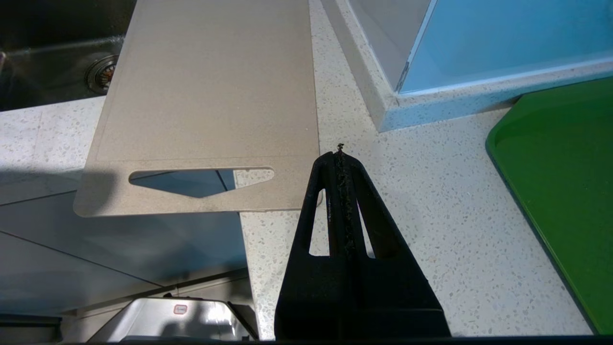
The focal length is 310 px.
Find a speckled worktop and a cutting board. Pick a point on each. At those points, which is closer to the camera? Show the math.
Speckled worktop: at (421, 205), depth ≈ 32.2 cm
Cutting board: at (211, 91), depth ≈ 37.4 cm
Compare the depths: 32.2 < 37.4
Closer to the camera: speckled worktop
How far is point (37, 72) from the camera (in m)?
0.649
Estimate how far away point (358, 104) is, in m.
0.377
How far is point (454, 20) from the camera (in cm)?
25.7
